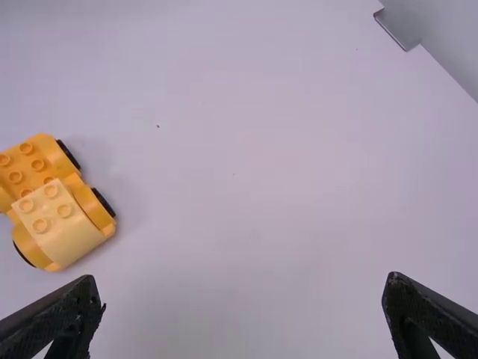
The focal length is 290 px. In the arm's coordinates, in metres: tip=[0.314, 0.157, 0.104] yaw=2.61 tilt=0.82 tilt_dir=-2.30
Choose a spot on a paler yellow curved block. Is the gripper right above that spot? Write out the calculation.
Paler yellow curved block: at (63, 225)
Spot straight below the gripper: (205, 290)
Offset right in the image ≈ -0.096 m
Offset up in the image ≈ 0.040 m
Image right, in the arm's axes = (cos(yaw), sin(yaw)) = (cos(2.61), sin(2.61)) = (-0.862, 0.507)
Image up, in the arm's axes = (-sin(yaw), cos(yaw)) = (-0.507, -0.862)
Move = offset right × image right + offset up × image up = -0.096 × (-0.862, 0.507) + 0.040 × (-0.507, -0.862) = (0.062, -0.083) m
New position = tip + move = (0.314, 0.157) + (0.062, -0.083) = (0.376, 0.074) m
Length of the move = √(0.062² + (-0.083)²) = 0.104 m
Lined up (within 0.02 m)? 0.104 ≥ 0.02, so no
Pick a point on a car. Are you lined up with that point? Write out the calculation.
Car: at (44, 183)
Spot straight below the gripper: (205, 290)
Offset right in the image ≈ -0.118 m
Offset up in the image ≈ 0.072 m
Image right, in the arm's axes = (cos(yaw), sin(yaw)) = (cos(2.61), sin(2.61)) = (-0.862, 0.507)
Image up, in the arm's axes = (-sin(yaw), cos(yaw)) = (-0.507, -0.862)
Move = offset right × image right + offset up × image up = -0.118 × (-0.862, 0.507) + 0.072 × (-0.507, -0.862) = (0.065, -0.122) m
New position = tip + move = (0.314, 0.157) + (0.065, -0.122) = (0.379, 0.035) m
Length of the move = √(0.065² + (-0.122)²) = 0.138 m
Lined up (within 0.02 m)? 0.138 ≥ 0.02, so no
